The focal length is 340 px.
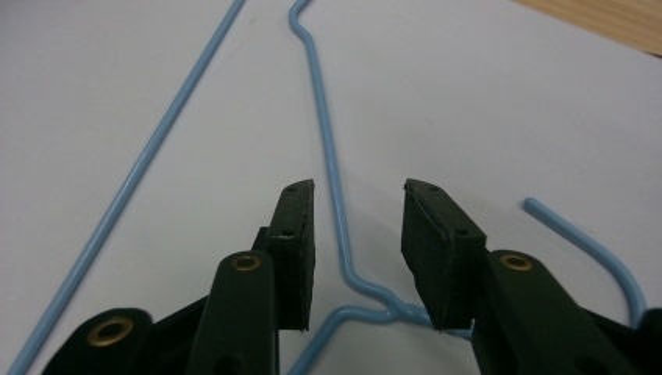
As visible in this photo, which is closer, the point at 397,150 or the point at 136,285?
the point at 136,285

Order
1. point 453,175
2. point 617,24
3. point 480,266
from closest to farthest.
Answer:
point 480,266 → point 453,175 → point 617,24

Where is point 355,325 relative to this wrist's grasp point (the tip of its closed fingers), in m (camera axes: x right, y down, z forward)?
(0.000, 0.041, 0.003)

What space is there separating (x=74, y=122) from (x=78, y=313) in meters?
0.091

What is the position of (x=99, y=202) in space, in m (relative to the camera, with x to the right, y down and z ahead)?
(-0.096, 0.006, 0.140)

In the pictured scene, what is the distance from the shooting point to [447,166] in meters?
0.143

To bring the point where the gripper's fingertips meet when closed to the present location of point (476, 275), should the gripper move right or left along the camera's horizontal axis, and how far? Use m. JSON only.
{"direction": "right", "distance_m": 0.021}

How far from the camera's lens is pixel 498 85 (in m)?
0.162

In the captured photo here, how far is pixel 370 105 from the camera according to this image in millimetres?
158

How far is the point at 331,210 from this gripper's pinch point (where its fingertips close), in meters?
0.025

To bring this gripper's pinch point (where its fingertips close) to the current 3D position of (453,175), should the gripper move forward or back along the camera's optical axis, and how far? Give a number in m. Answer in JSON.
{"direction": "forward", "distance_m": 0.028}

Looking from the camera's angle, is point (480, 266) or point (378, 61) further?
point (378, 61)

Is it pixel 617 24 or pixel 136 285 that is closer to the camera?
pixel 136 285

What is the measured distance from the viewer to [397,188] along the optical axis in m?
0.139

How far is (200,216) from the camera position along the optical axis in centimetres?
13.6

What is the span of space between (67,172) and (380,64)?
15.2 cm

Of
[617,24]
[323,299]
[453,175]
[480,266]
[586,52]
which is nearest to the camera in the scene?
[480,266]

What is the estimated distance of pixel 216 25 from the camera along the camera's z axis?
0.187 meters

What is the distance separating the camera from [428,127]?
15.2 cm

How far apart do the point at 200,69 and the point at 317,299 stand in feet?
0.419

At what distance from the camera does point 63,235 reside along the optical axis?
0.134 metres

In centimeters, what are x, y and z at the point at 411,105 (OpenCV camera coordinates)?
(3.8, -3.8, 15.8)

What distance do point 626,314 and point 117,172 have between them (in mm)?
202

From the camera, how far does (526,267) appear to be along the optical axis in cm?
6.5

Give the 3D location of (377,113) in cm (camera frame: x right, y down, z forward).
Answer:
(2.1, -3.4, 15.6)

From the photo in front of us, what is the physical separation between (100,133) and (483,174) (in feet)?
0.562

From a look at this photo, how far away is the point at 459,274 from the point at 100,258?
5.08 inches
